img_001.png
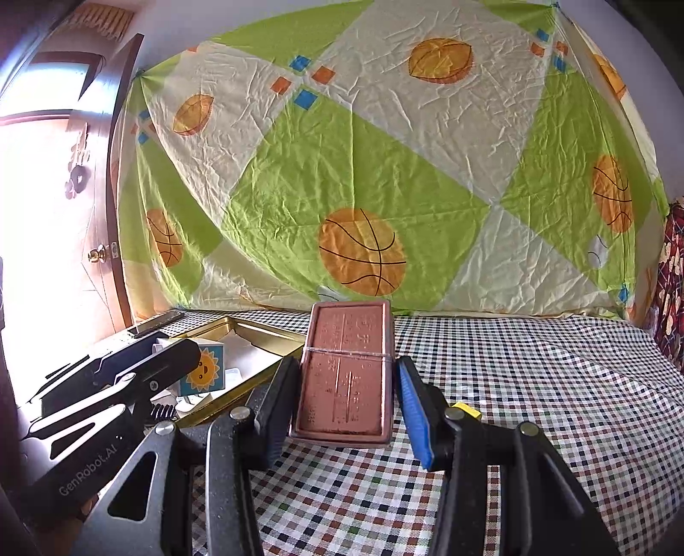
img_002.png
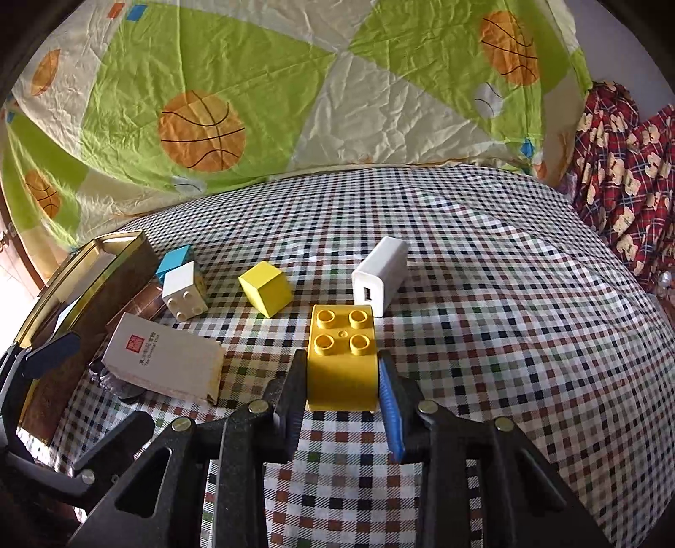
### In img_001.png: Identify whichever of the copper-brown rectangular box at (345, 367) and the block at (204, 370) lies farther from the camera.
block

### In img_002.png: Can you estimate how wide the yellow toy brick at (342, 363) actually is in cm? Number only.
3.1

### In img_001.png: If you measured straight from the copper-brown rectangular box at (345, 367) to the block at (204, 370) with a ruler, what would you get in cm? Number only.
8.8

